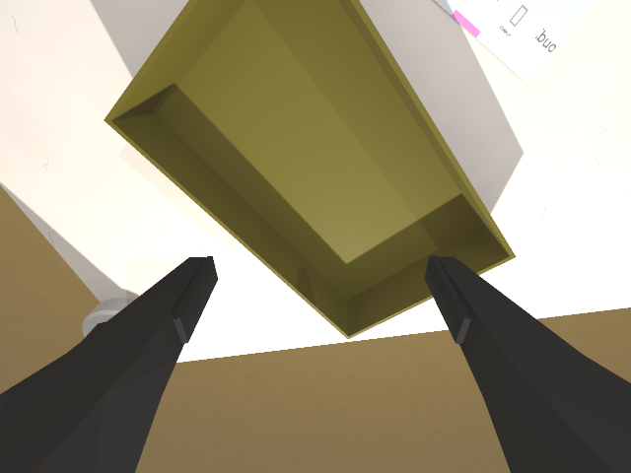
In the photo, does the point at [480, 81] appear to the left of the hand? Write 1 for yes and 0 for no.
0
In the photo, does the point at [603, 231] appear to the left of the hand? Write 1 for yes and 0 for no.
0
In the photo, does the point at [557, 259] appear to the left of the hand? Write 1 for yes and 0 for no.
0
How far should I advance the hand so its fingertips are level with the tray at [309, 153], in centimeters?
12.0
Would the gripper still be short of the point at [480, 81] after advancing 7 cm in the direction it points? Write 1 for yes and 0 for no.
1
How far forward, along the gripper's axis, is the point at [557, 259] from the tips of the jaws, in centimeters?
11.3
